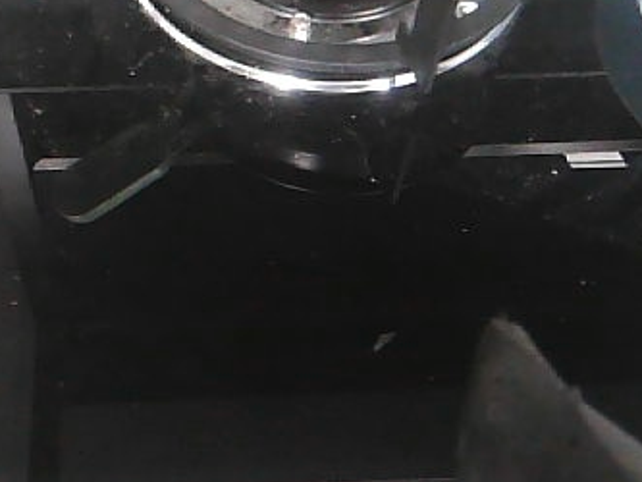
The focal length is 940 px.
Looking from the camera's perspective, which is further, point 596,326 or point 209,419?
point 596,326

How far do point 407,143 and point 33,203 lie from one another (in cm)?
14.2

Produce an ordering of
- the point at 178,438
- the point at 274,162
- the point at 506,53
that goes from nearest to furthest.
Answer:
1. the point at 178,438
2. the point at 274,162
3. the point at 506,53

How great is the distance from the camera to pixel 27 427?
0.950ft

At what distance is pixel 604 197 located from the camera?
359mm

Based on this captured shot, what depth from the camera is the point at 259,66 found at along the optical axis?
37.0 cm

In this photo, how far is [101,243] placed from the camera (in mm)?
327

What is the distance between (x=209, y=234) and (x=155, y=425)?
0.072 m

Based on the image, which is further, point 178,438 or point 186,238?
point 186,238

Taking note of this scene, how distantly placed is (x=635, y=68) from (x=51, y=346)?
0.843 ft

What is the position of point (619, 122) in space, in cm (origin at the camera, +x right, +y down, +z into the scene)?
(11.5, -4.6, 38.0)

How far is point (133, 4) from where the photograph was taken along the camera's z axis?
0.391 meters

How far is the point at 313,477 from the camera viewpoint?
29.1 centimetres

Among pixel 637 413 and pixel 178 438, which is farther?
pixel 637 413

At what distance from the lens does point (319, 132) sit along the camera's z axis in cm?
36.2

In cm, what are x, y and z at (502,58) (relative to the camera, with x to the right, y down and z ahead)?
(7.4, -7.5, 39.3)

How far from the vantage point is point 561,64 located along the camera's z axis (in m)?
0.395

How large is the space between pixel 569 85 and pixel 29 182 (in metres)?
0.215

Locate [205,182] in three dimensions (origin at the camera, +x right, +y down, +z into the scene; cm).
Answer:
(-4.3, -2.2, 34.5)

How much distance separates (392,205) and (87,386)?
0.416 feet

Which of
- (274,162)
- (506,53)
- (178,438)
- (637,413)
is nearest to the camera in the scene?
(178,438)

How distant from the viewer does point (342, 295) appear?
0.325m

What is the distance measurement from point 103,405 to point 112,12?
176 mm
